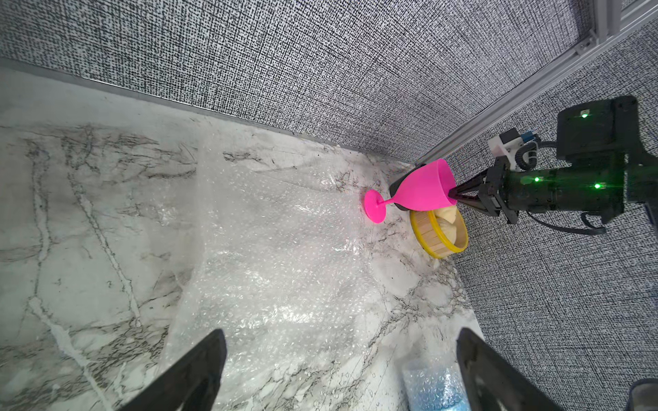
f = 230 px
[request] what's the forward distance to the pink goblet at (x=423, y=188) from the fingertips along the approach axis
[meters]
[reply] roughly 0.328 meters
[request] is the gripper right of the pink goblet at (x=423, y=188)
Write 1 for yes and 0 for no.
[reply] 0
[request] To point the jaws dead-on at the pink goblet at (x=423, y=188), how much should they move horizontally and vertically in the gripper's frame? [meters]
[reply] right: 0.159 meters, down: 0.070 meters
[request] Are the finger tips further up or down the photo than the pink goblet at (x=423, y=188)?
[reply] down
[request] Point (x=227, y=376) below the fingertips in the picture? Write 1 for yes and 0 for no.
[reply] 1
